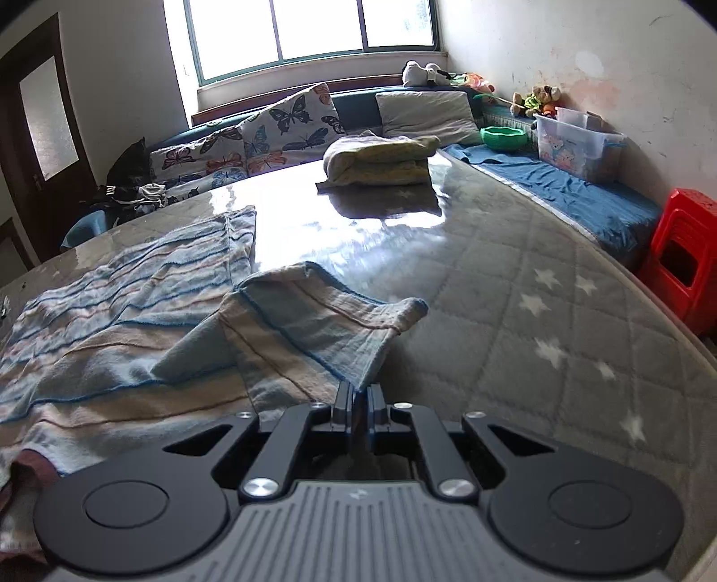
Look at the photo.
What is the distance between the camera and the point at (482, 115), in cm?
around 184.8 cm
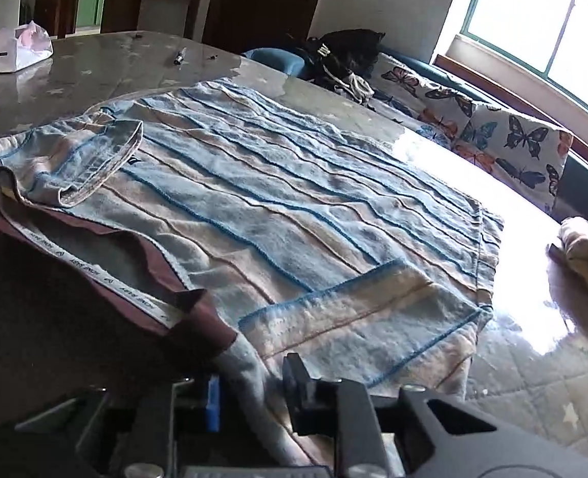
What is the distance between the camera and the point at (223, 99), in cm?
around 46.2 cm
